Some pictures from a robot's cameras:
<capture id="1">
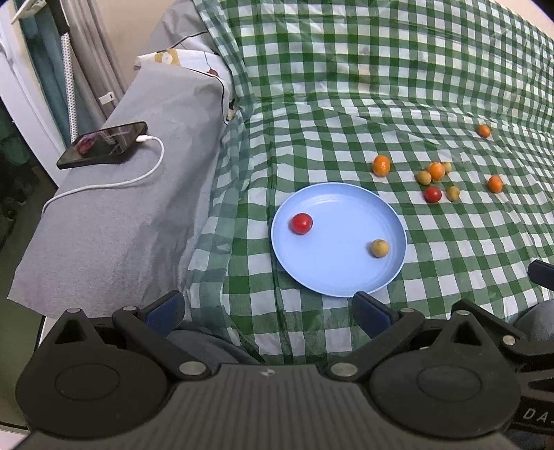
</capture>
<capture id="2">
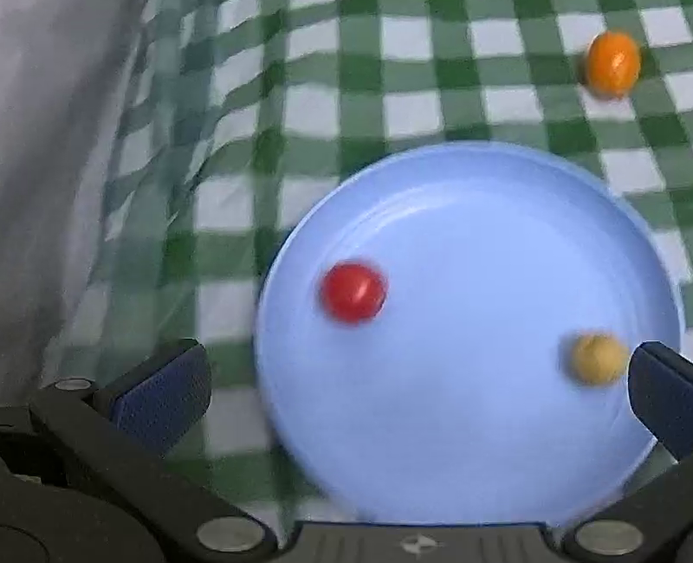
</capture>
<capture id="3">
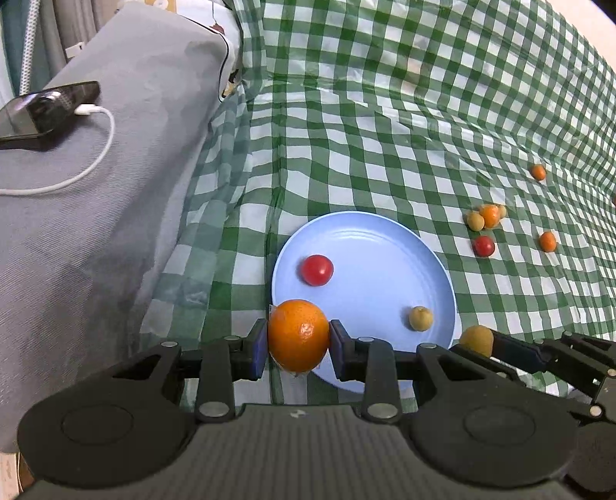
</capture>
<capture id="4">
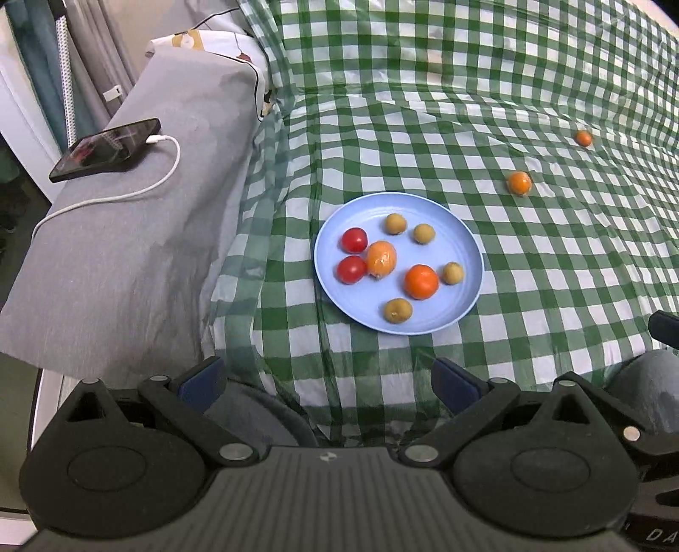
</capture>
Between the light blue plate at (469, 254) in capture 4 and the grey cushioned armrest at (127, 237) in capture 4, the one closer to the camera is the grey cushioned armrest.
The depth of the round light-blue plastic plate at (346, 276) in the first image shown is 33 centimeters.
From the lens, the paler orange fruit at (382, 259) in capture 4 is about 34 centimeters away.
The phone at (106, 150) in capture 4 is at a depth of 26 centimeters.
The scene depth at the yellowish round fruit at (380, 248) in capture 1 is 34 centimeters.
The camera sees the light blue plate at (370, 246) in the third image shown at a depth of 32 centimeters.
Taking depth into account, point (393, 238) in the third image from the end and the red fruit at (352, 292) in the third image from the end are 4 centimeters apart.
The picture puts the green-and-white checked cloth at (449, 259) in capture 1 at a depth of 33 centimeters.
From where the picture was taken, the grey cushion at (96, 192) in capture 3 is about 16 centimeters away.
